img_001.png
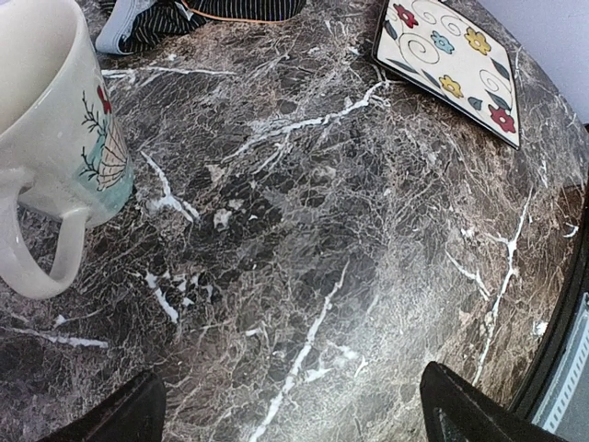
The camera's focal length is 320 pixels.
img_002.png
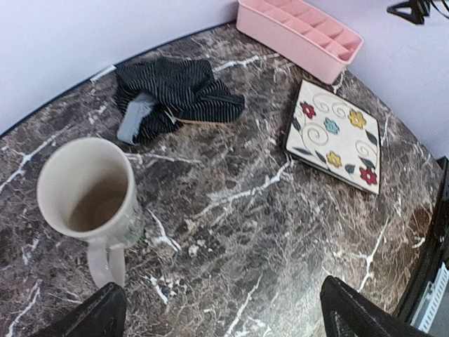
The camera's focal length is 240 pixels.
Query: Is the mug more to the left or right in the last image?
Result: Left
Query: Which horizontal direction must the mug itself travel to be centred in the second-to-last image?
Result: Right
